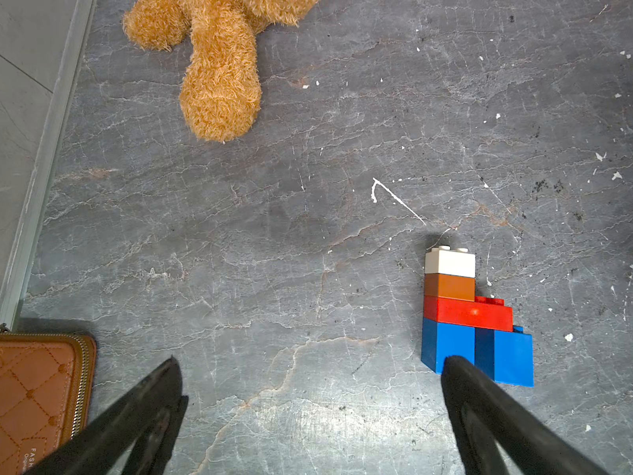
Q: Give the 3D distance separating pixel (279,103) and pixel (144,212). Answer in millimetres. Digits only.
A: 180
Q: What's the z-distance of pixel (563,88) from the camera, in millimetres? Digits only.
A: 292
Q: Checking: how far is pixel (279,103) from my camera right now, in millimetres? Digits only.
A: 292
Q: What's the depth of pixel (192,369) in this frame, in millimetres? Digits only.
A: 254
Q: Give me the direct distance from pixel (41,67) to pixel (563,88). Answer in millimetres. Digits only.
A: 634
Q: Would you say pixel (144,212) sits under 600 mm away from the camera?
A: yes
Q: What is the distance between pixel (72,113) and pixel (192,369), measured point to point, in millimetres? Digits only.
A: 297
